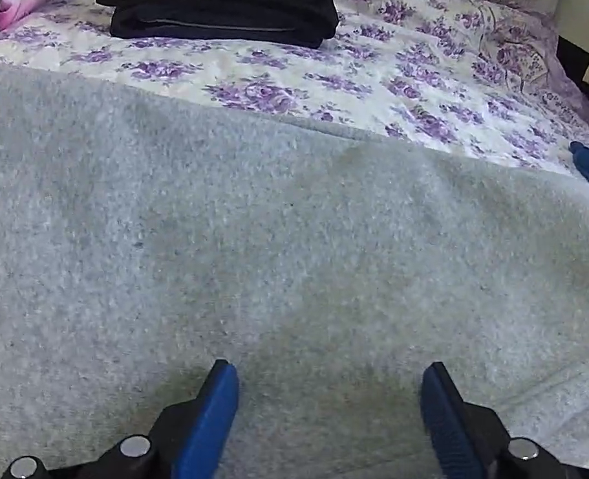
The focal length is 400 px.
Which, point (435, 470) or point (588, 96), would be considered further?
point (588, 96)

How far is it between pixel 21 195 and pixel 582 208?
0.269 metres

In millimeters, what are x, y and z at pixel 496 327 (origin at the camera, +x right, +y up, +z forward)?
(78, -33, 137)

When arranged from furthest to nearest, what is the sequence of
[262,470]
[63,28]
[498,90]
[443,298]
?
1. [498,90]
2. [63,28]
3. [443,298]
4. [262,470]

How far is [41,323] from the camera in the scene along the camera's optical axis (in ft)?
0.342

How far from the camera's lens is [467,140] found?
1.147 feet

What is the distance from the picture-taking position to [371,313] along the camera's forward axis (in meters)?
0.134

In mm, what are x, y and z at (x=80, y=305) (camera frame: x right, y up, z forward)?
(-69, -20, 113)

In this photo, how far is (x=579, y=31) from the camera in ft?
2.330

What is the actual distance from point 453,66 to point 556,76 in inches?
10.43

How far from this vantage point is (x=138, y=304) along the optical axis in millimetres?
121

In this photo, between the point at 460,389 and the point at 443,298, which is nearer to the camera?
the point at 460,389

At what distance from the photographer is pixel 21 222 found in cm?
11.4

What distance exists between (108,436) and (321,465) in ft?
0.197

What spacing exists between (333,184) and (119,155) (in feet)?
0.293

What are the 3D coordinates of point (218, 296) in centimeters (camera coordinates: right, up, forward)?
(-2.5, -1.8, 13.0)

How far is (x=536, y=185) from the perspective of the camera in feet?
0.627

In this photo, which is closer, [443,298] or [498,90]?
[443,298]

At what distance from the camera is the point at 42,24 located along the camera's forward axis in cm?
34.2

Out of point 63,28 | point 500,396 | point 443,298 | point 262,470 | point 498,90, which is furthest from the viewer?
point 498,90

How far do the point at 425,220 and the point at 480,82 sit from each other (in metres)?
0.555

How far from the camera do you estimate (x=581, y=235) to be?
0.173m

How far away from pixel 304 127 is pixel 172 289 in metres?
0.107
